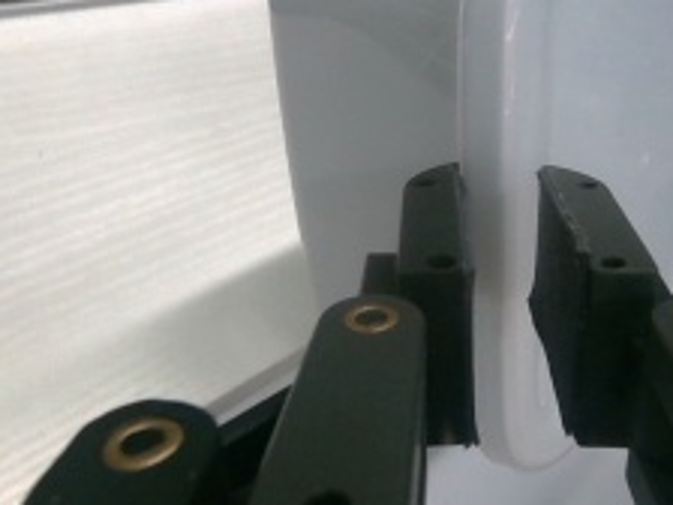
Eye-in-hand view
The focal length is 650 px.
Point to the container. (x=602, y=70)
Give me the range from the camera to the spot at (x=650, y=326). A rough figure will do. 7 centimetres
